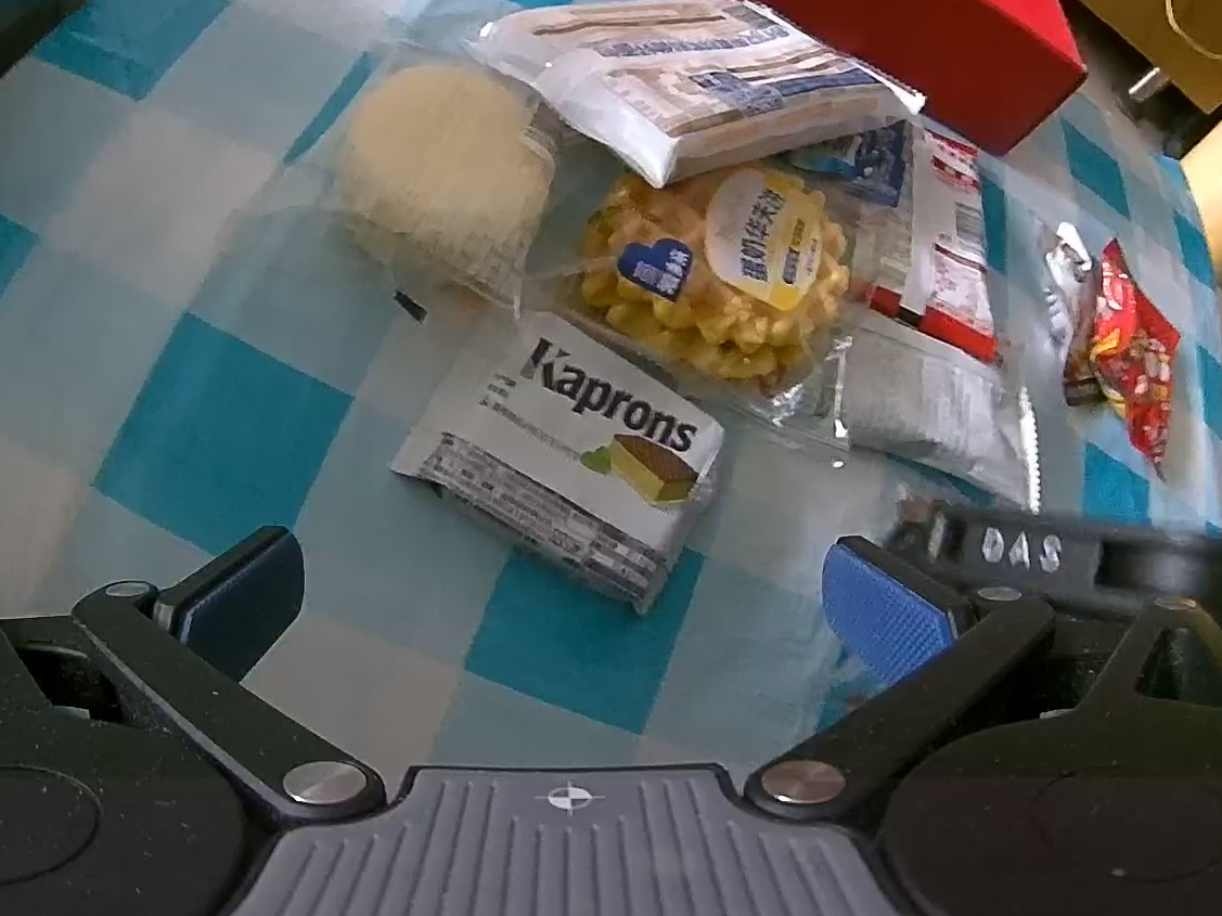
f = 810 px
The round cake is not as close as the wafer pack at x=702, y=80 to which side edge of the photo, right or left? Right
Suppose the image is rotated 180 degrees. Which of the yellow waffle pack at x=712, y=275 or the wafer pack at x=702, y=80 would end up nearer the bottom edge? The wafer pack
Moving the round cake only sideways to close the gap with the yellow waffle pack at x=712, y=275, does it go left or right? Right
